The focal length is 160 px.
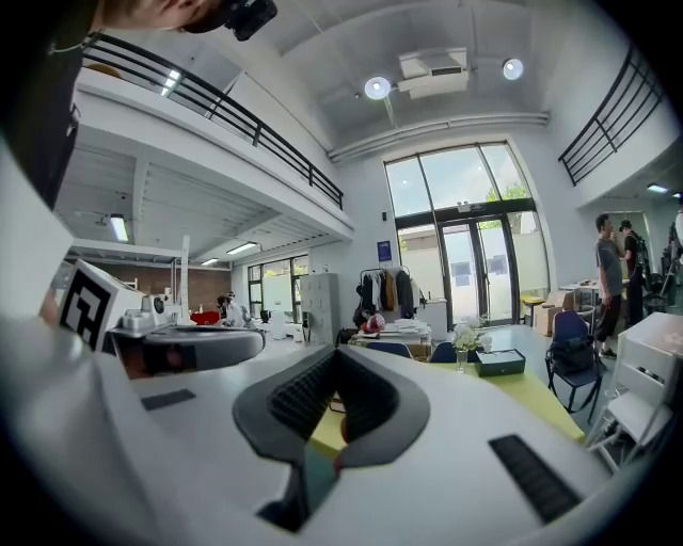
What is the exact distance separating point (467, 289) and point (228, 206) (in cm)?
483.3

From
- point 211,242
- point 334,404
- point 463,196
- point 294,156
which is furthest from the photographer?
point 211,242

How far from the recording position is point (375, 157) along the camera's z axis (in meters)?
3.794

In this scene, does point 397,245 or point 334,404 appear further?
point 397,245

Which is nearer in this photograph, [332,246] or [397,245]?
[397,245]

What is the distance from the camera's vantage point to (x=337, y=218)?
3.223 m

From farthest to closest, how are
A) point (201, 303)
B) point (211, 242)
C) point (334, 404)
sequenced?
point (201, 303), point (211, 242), point (334, 404)

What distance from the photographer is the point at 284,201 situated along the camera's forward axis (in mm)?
1982

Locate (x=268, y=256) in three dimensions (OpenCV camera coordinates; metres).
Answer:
(-2.410, -0.363, 5.084)

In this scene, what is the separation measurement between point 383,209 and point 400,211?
1.514 feet

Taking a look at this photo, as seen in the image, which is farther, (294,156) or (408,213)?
(408,213)

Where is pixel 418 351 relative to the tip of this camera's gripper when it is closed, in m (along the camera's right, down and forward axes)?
(1.108, 1.138, 1.896)

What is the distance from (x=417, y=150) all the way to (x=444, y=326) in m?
4.213

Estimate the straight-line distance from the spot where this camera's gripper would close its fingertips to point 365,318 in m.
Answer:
3.203

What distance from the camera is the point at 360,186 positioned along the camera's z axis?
3.918 meters

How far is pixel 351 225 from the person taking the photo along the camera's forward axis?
370.3cm

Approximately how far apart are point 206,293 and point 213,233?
3.208m

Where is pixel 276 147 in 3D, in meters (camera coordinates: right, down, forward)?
(-1.039, -1.946, 2.165)

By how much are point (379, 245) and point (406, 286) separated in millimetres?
1147

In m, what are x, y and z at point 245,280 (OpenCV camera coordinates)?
(-3.516, 0.506, 5.463)

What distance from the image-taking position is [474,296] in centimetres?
284.3

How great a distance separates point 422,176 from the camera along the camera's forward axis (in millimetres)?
3478

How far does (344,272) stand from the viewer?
393.2cm

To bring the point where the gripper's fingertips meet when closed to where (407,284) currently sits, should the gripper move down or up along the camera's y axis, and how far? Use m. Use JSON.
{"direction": "down", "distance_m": 0.265}

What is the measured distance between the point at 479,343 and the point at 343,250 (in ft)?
11.720

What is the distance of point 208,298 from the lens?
16.092 ft

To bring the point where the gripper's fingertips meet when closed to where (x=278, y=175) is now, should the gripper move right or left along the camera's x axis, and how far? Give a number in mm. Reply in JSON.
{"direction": "left", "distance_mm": 782}
